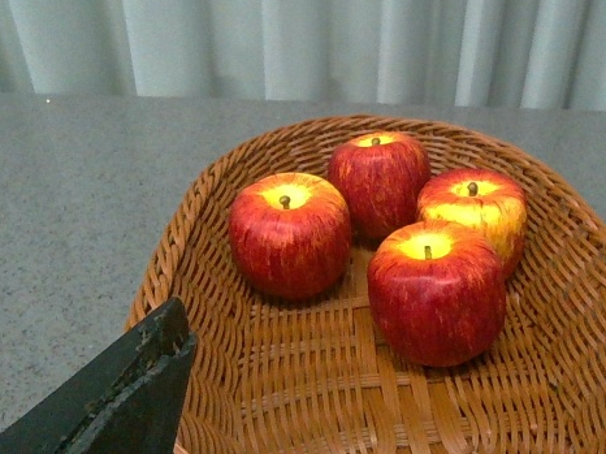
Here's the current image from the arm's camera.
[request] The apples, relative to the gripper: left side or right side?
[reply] Right.
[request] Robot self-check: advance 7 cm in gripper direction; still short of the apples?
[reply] Yep.
